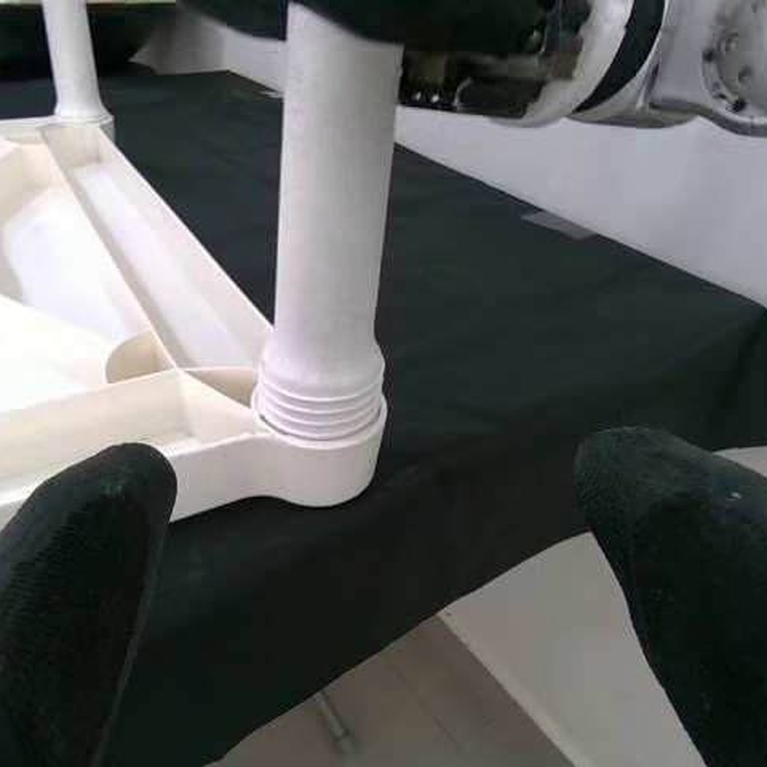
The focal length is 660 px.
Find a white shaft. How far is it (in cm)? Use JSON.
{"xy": [320, 387], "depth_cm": 25.9}
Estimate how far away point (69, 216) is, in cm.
46.9
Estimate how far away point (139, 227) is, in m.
0.465
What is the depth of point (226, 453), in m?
0.255
